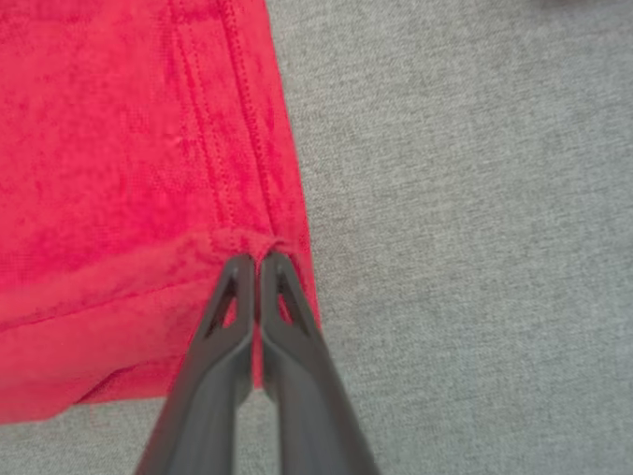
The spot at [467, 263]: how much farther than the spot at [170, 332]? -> approximately 22 millimeters
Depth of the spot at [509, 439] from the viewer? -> approximately 169 millimeters
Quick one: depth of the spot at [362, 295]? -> approximately 160 millimeters
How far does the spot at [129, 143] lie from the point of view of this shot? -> approximately 153 millimeters
